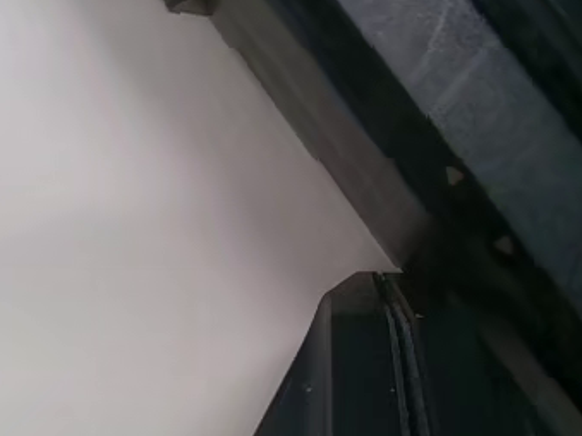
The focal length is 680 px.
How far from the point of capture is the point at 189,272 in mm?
97

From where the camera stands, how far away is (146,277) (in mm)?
97

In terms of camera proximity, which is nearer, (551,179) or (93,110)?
(551,179)

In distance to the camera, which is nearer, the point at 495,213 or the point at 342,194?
the point at 495,213

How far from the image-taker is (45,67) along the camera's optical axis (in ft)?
0.328

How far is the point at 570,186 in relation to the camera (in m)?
0.069

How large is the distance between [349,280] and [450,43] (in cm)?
3.0

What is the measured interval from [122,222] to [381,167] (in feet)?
0.134

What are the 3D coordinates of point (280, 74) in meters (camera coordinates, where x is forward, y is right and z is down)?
(0.087, -0.001, -0.018)

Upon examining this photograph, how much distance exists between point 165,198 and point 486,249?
0.157ft

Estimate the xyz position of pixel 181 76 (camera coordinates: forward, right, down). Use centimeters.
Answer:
(10.1, -1.6, -2.1)

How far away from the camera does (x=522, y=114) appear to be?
0.230 feet

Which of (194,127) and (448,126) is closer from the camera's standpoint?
(448,126)

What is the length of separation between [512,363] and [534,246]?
0.016m

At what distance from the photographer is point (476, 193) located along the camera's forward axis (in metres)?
0.069

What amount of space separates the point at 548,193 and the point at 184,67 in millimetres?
56

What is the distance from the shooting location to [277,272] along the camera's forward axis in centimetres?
9.8

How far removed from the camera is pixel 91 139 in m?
0.099

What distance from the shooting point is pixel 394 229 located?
8.6 centimetres

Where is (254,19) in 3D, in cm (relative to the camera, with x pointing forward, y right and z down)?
(8.4, -0.4, -2.4)

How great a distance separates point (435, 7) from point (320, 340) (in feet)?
0.122
